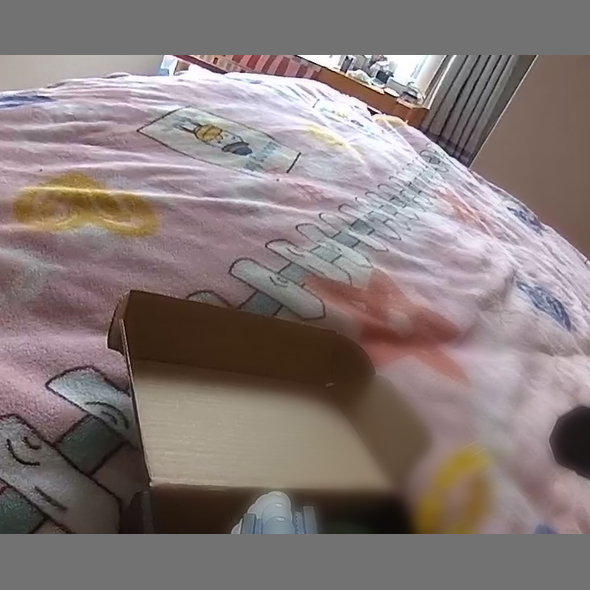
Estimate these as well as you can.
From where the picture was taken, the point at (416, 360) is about 40.9 cm away.
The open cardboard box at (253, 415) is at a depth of 26.5 cm.
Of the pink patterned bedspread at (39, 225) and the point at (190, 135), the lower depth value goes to the pink patterned bedspread at (39, 225).
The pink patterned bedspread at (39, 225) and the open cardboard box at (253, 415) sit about 22.5 cm from each other.
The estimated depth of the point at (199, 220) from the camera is 43.4 cm.
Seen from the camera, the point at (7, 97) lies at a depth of 51.4 cm.
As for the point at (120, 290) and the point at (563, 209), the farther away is the point at (563, 209).
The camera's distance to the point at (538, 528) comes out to 31.3 cm.
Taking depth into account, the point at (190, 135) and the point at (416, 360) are 41.2 cm apart.
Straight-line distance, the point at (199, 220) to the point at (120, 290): 13.1 cm.
